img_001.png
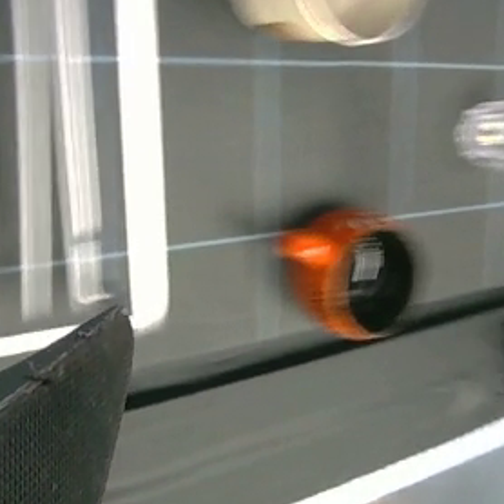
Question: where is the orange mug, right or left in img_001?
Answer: right

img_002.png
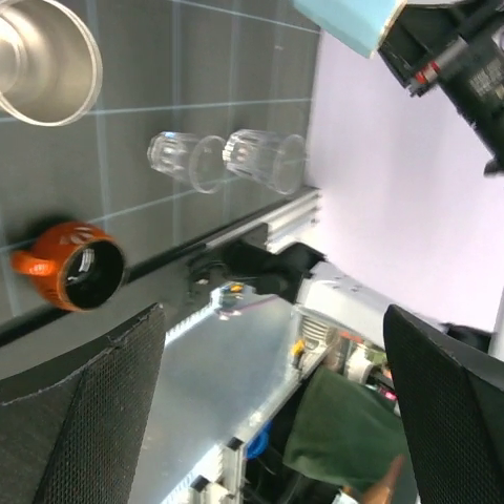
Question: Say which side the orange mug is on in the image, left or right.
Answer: left

